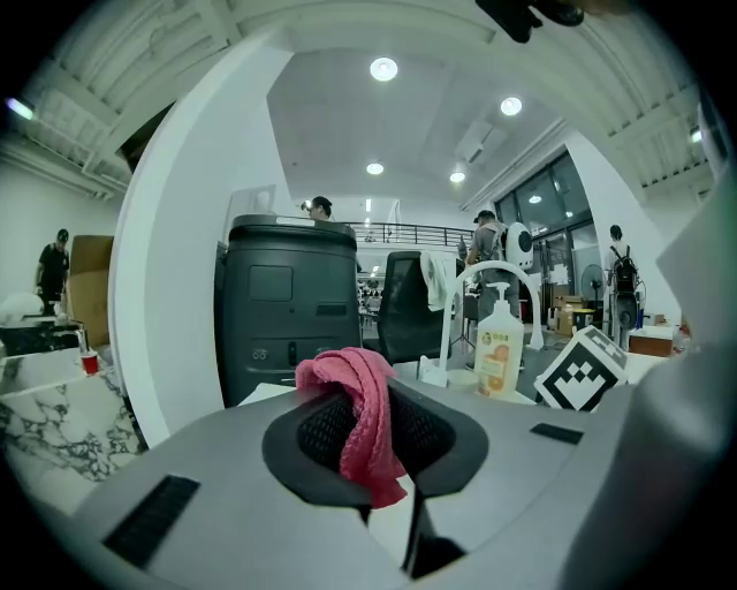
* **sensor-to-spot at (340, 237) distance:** 0.664 m.
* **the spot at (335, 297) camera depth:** 0.662 m.
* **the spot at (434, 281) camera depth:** 0.833 m.
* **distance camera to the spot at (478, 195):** 5.196 m.
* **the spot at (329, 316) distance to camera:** 0.647 m.
